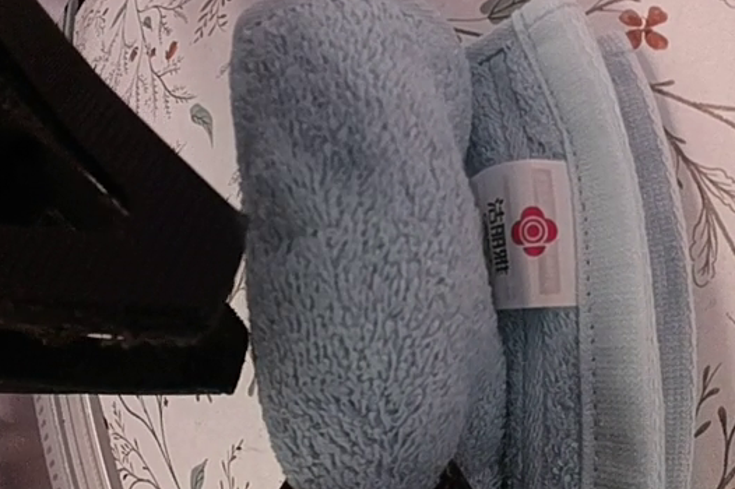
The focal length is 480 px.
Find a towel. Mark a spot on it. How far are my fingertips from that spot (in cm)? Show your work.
Where the fingertips would meet: at (374, 478), depth ≈ 9.3 cm
Towel: at (376, 349), depth ≈ 7.6 cm
Forward = object depth - fingertip depth = 7.6 - 9.3 = -1.7 cm
Right of the fingertips ≈ 0.0 cm
Down from the fingertips ≈ -3.4 cm
Total distance = √(forward² + right² + down²) = √((-1.7)² + 0.0² + (-3.4)²) = 3.8 cm
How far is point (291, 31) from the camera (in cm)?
7.7
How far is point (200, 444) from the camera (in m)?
0.17
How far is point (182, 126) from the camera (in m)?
0.21
